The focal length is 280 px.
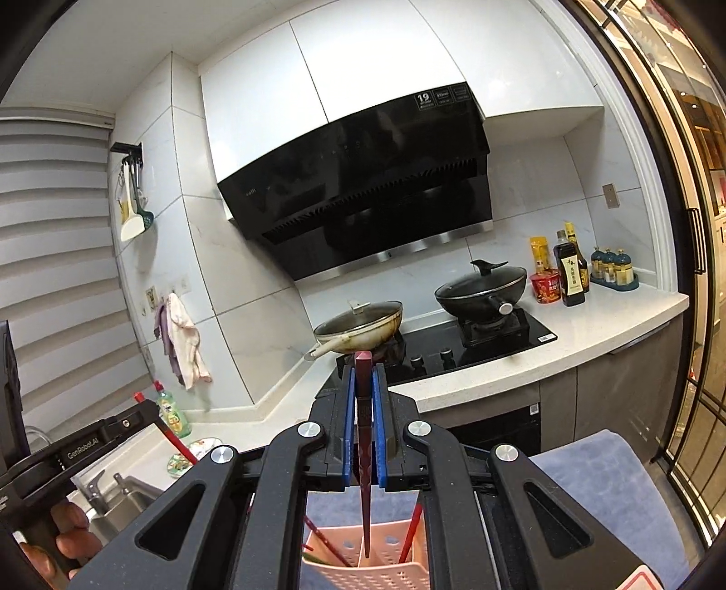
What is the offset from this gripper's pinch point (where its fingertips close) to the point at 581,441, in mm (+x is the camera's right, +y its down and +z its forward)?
(401, 217, 231)

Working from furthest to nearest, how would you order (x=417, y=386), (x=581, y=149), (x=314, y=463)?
(x=581, y=149)
(x=417, y=386)
(x=314, y=463)

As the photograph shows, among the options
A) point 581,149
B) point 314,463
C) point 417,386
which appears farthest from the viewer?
point 581,149

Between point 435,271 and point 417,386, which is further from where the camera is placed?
point 435,271

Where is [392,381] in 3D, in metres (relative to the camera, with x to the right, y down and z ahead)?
(0.082, 0.226, 0.806)

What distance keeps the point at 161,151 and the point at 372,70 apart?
761 mm

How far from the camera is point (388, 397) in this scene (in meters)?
0.096

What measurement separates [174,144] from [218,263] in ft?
1.504

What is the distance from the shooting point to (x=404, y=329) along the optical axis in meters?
1.206

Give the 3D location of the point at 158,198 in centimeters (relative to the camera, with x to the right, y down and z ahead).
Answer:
(-70.2, -36.3, 71.2)

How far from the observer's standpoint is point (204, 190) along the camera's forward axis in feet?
2.619

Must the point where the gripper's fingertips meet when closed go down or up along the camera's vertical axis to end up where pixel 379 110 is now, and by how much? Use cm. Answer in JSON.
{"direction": "up", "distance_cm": 60.8}

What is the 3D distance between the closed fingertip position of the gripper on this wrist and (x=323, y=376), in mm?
945

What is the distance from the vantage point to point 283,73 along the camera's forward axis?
28.16 inches

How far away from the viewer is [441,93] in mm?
628

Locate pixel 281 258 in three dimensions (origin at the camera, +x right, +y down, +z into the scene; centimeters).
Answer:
(-35.3, -19.4, 113.8)

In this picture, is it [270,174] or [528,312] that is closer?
[270,174]

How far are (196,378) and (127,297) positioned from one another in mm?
505

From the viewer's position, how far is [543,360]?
0.595 meters

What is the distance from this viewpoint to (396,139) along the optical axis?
28.90 inches

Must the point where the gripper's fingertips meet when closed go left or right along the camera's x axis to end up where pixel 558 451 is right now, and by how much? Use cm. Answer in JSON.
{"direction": "right", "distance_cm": 35.4}

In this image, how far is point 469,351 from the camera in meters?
0.809

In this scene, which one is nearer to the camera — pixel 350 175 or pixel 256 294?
pixel 350 175

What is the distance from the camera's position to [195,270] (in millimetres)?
733

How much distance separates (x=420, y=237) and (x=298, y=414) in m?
0.785

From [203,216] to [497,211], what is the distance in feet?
3.716

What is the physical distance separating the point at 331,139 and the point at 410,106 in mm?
262
